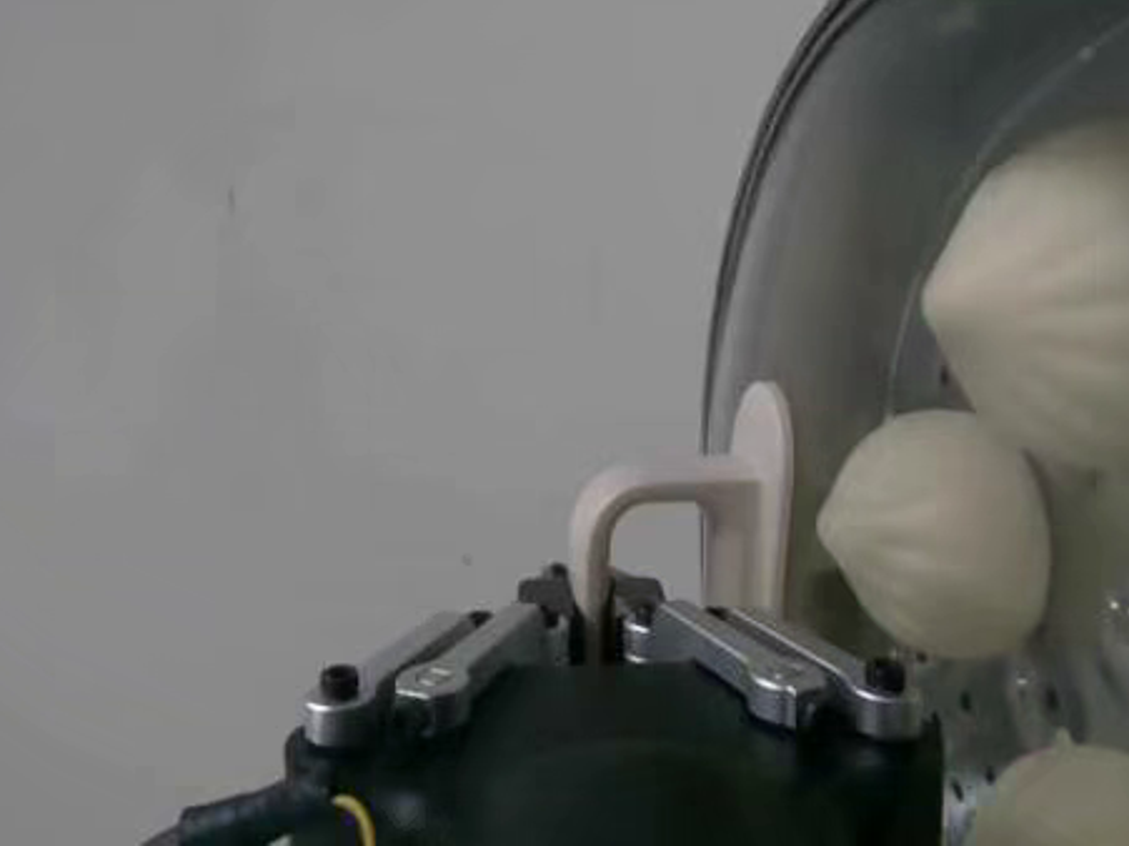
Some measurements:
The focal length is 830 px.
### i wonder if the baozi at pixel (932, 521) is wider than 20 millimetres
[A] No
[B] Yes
B

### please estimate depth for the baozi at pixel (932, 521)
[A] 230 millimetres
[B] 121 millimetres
A

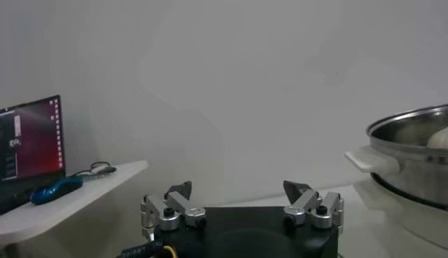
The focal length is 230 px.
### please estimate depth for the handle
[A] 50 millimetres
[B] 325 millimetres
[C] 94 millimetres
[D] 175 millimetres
B

